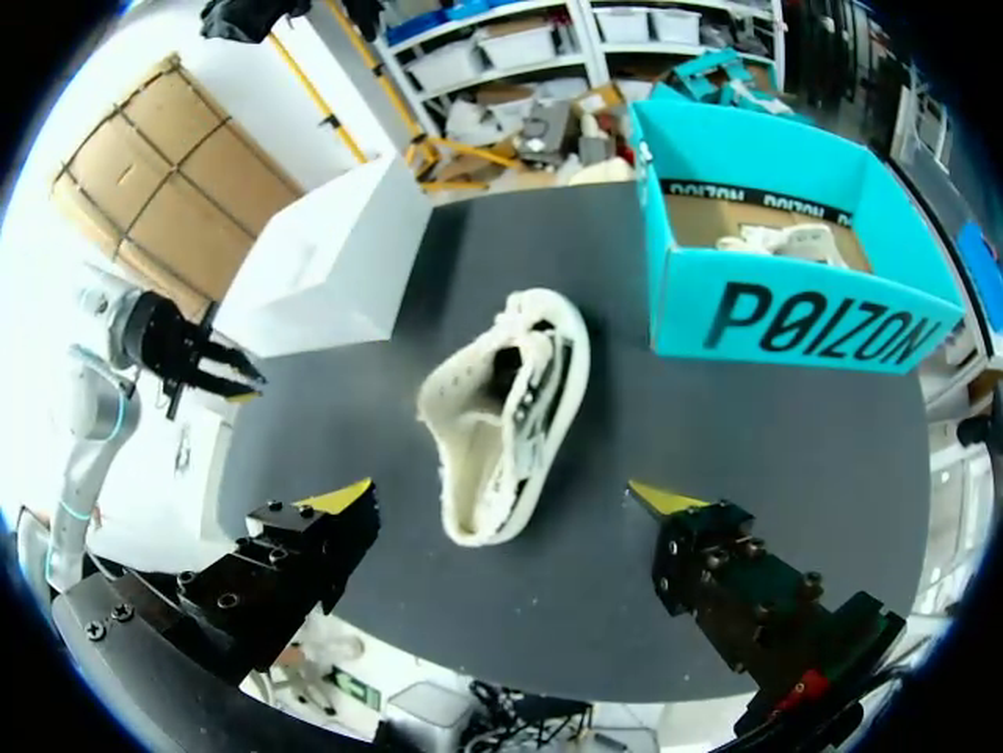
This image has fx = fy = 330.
What's the camera's distance to the shoe? about 0.240 m
I'd like to know the width of the shoe. about 0.136 m
What's the distance from my viewpoint to the teal shoebox? about 0.183 m
